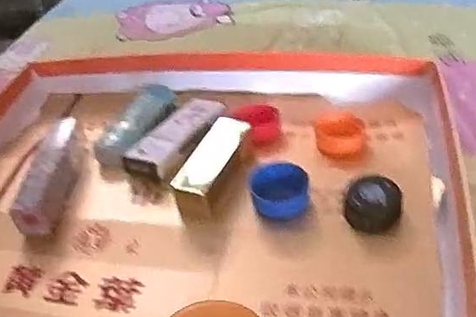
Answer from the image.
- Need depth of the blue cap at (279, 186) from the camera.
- Approximately 267 mm.
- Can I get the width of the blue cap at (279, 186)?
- That'd be about 29 mm.
